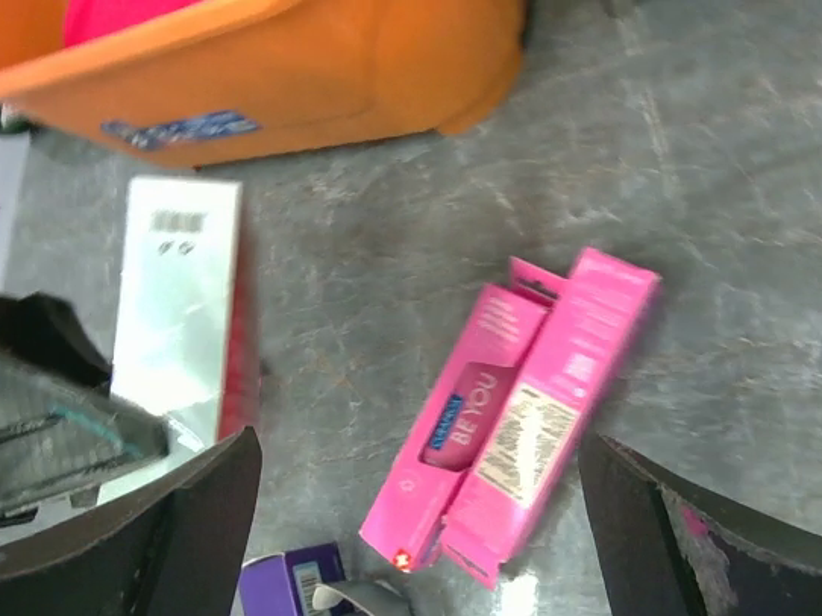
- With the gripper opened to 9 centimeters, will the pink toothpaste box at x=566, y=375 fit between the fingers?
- Yes.
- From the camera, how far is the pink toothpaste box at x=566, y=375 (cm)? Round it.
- About 29 centimeters from the camera.
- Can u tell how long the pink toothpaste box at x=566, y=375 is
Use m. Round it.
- It's 0.17 meters long.
